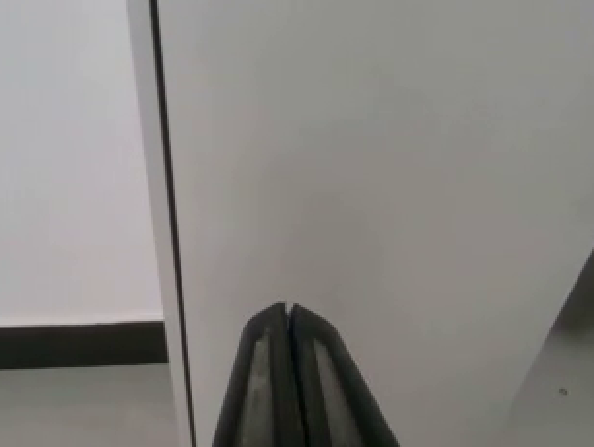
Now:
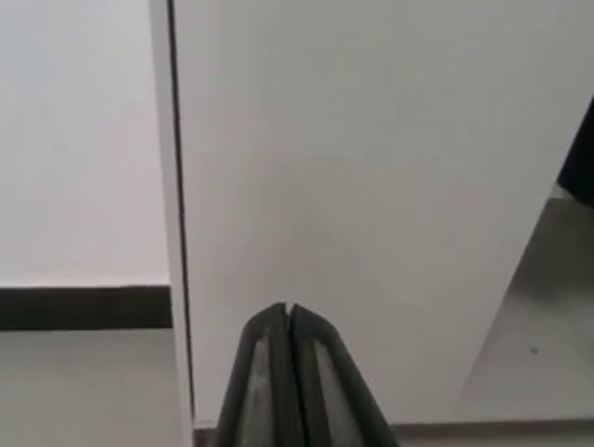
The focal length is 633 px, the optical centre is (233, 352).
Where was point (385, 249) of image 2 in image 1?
[407, 310]
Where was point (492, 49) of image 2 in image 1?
[534, 94]
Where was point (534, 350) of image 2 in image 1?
[567, 396]
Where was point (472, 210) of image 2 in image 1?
[507, 268]
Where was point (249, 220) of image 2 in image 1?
[253, 283]
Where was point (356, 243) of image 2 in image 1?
[374, 304]
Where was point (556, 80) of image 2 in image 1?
out of view
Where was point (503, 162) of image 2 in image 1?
[544, 216]
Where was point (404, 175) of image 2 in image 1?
[430, 233]
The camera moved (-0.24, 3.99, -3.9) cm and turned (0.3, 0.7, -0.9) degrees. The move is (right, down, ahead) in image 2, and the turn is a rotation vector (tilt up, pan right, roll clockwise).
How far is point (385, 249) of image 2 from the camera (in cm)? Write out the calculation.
In image 1: (407, 310)
Lens distortion: small
With the camera's turn undone = (407, 310) rotated by (-0.3, -0.7, 0.9) degrees = (399, 316)
Shift in y = 316 - 249 = 67 px
Pixels from centre = 316 - 352 = -36 px
Depth = (focal length · move down - pixels from centre · move ahead) / shift = (633 · 3.99 - (-36) · (-3.9)) / 67 = (2525.67 - 140.4) / 67 = 2385.27 / 67 = 35.6 cm
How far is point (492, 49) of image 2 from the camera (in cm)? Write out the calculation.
In image 1: (534, 94)
Lens distortion: small
With the camera's turn undone = (534, 94) rotated by (-0.3, -0.7, 0.9) degrees = (528, 104)
Shift in y = 104 - 49 = 55 px
Pixels from centre = 104 - 352 = -248 px
Depth = (focal length · move down - pixels from centre · move ahead) / shift = (633 · 3.99 - (-248) · (-3.9)) / 55 = (2525.67 - 967.2) / 55 = 1558.47 / 55 = 28.3 cm
